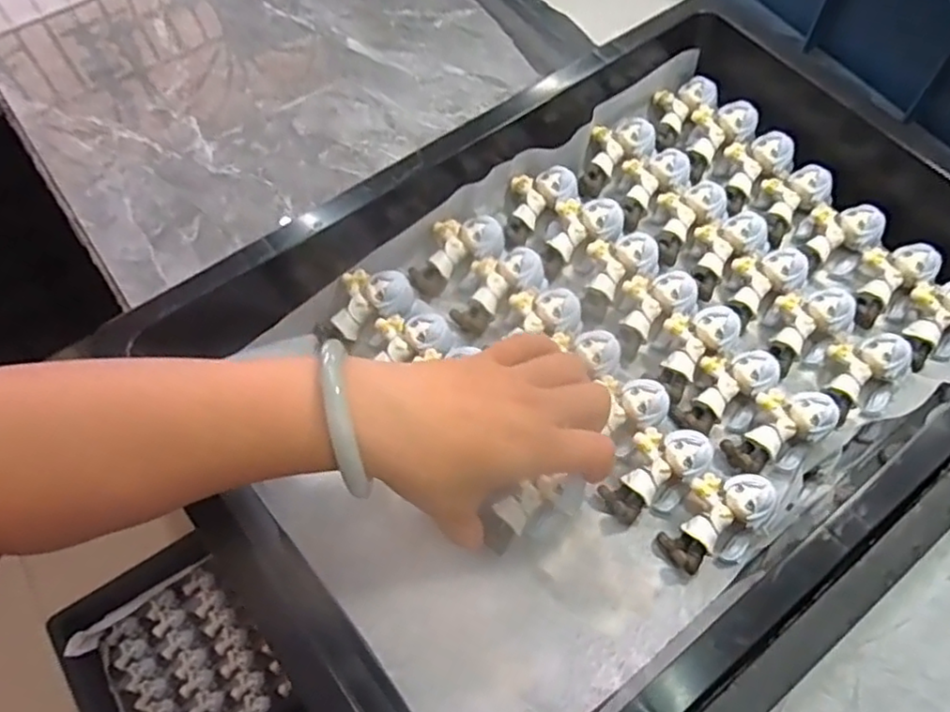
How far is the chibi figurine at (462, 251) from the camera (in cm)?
39.7
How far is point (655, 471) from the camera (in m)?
0.329
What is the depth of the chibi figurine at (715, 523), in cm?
33.1
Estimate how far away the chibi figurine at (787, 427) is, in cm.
35.1
